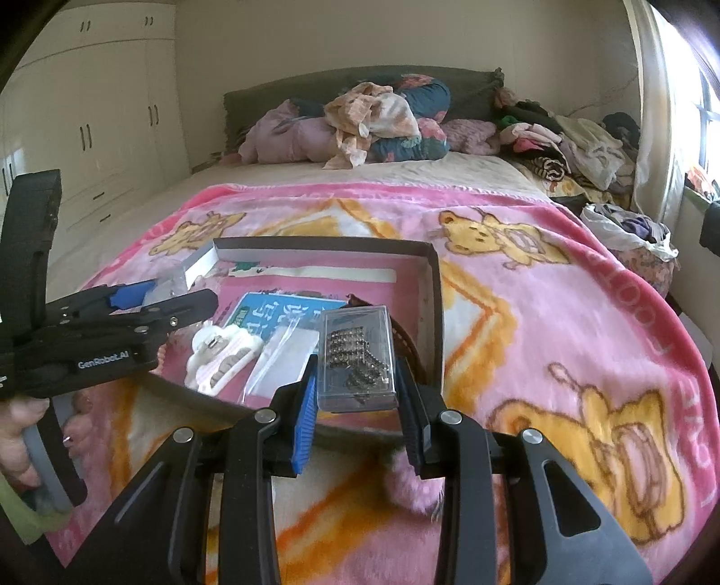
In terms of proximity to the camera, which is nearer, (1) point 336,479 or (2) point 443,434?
(2) point 443,434

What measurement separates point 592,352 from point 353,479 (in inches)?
9.30

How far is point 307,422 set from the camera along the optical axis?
0.268 ft

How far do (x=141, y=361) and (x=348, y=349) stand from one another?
3.87 inches

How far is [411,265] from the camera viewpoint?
1.016 ft

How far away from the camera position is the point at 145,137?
162.7cm

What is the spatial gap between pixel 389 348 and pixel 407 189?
0.56 metres

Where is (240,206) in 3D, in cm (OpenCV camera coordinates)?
(-26.8, -20.2, 56.7)

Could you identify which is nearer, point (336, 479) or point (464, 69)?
point (336, 479)

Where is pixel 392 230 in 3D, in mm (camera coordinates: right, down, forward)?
(54, -102, 424)

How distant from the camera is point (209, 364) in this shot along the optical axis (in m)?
0.18

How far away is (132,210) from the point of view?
0.95 meters

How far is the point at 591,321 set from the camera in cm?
21.7

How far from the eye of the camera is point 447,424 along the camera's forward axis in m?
0.07

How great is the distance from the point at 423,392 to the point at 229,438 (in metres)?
0.06

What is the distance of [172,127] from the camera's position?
6.189 ft

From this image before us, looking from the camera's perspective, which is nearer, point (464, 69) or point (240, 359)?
point (240, 359)

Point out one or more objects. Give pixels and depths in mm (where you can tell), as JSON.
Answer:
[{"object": "pink bear-print blanket", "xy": [540, 315], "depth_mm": 236}, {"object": "wardrobe", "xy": [90, 113]}, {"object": "blue card", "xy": [269, 310], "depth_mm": 268}]
